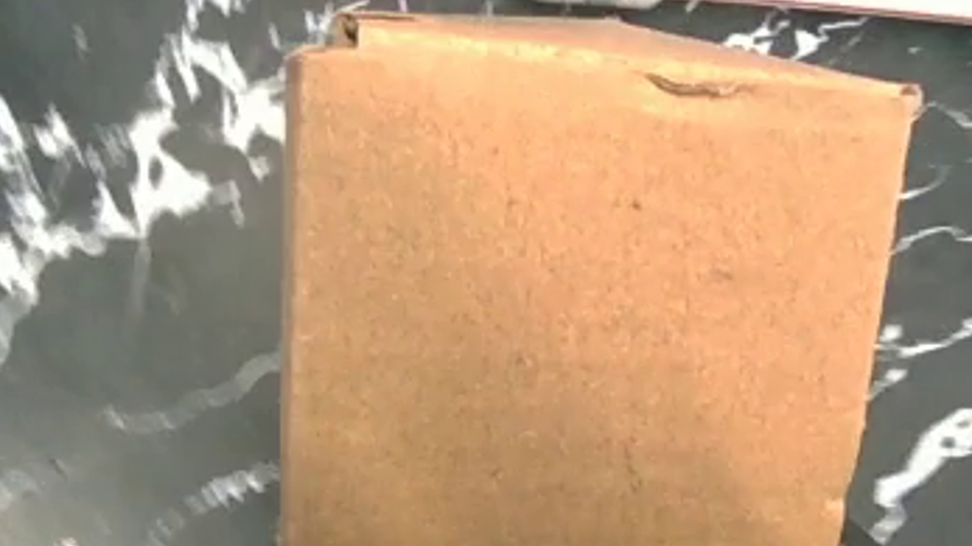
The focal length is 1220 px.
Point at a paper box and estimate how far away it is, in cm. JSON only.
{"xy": [592, 214], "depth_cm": 10.6}
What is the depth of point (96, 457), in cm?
34.2
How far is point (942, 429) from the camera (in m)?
0.404
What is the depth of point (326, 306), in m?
0.103
